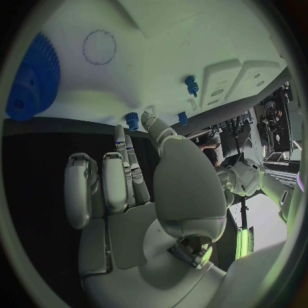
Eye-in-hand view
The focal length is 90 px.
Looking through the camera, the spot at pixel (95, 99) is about 0.077 meters away.
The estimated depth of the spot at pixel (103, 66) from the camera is 0.049 meters.
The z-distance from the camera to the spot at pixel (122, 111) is 0.120 meters.
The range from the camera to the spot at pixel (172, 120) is 0.230 meters.
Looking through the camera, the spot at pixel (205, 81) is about 0.089 meters away.
